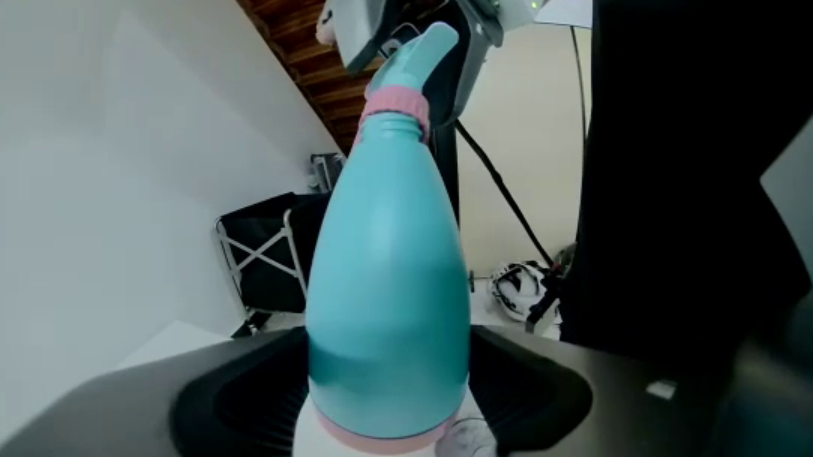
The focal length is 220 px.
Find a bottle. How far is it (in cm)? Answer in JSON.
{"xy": [387, 295], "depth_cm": 6.4}
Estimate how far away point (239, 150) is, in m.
1.274
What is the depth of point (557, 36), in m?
0.973
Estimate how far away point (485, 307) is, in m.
1.314
